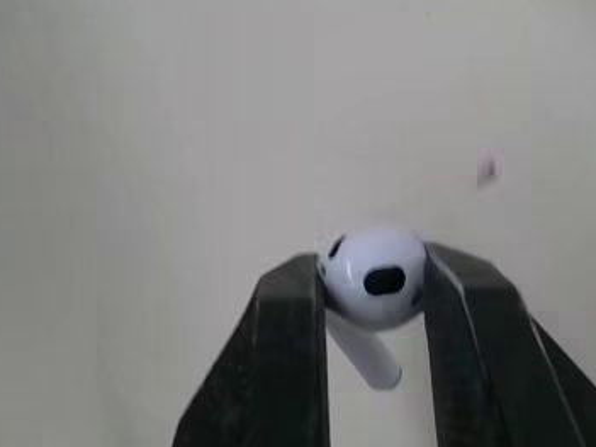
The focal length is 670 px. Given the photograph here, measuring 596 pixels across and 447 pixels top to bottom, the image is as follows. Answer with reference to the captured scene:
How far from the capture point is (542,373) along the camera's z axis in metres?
0.067

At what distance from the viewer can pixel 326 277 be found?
9.5 cm

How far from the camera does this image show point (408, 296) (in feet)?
0.306

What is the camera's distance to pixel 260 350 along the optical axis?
0.073 metres

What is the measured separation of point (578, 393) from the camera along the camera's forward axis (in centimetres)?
6.6

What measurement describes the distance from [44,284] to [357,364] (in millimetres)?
126

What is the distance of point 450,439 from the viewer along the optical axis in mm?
77

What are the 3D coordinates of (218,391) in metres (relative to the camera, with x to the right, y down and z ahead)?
(-0.008, 0.018, 0.072)

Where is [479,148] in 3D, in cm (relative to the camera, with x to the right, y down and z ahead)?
(4.8, -2.0, 17.5)

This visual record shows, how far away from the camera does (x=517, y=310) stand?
7.3 cm

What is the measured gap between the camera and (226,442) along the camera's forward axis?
0.065 m

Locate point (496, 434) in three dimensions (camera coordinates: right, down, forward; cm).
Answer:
(1.9, 2.0, 6.3)

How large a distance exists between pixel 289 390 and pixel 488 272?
30 millimetres

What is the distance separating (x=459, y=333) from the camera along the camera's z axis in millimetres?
76

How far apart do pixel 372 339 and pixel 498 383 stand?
0.050m
